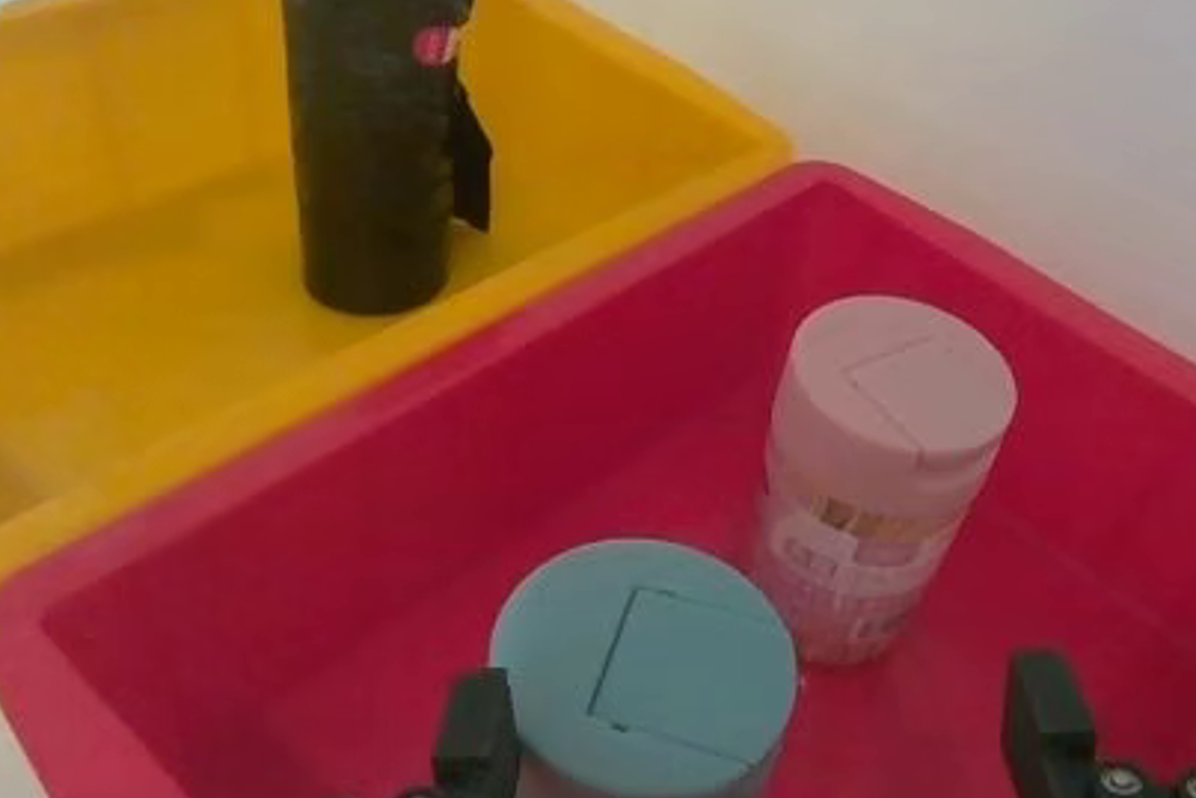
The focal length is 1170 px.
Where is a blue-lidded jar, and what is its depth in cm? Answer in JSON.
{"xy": [645, 677], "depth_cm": 18.4}
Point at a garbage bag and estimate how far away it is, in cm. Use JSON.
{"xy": [378, 31], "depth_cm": 28.5}
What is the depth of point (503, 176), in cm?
39.7
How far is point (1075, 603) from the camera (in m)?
0.316
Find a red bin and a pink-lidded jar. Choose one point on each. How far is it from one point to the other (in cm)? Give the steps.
Red bin: at (1158, 479), depth ≈ 29.4 cm
Pink-lidded jar: at (882, 467), depth ≈ 23.6 cm
Difference across the image ≈ 7.8 cm
Depth difference = 29.4 - 23.6 = 5.8 cm
Total distance = sqrt(difference across the image^2 + depth difference^2) = sqrt(7.8^2 + 5.8^2) = 9.7 cm
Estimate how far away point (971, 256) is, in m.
0.306
